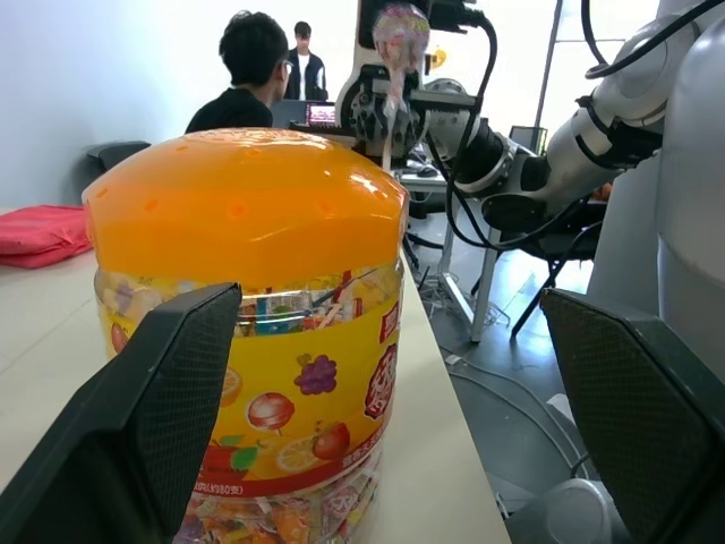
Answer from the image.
**Range to the jar seen at x=252, y=341?**
142 mm

**The spot at x=112, y=189 is how far from the camera?**
152 mm

**I'd like to know the distance between the jar seen at x=252, y=341 and the spot at x=310, y=253.**
34 mm

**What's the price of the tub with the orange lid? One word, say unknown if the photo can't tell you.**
Unknown

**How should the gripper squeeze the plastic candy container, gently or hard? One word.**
Gently

**depth from camera for the spot at x=310, y=253**
139 mm

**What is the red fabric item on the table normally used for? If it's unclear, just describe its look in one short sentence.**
I can't tell its use; it's a folded or crumpled piece of red fabric.

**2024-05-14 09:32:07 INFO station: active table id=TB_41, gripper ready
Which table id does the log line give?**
Table id TB_41

